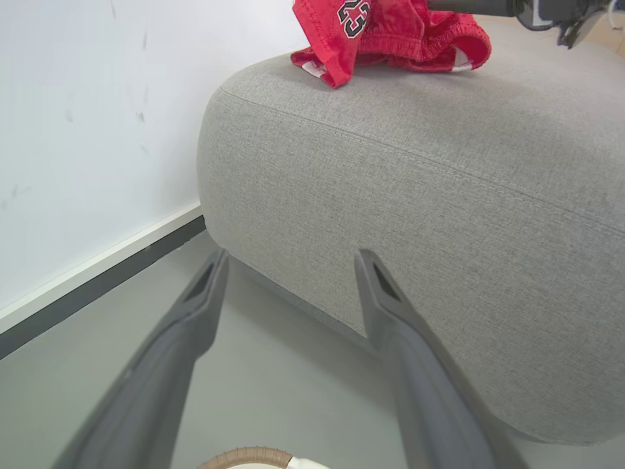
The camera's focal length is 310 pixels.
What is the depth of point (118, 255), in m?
0.506
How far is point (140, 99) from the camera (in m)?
0.442
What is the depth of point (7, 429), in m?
0.360
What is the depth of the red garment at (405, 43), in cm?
32.2
